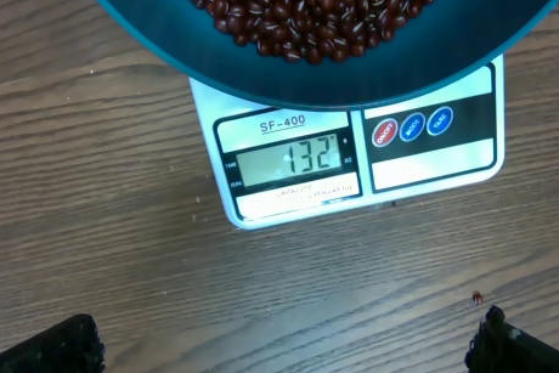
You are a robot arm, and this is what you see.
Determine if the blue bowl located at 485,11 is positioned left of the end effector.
No
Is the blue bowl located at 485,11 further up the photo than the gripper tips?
Yes
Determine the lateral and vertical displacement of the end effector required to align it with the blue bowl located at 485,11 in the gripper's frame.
Right by 3 inches and up by 3 inches
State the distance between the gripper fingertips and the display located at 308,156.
5 inches
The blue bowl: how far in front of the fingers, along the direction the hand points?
3 inches
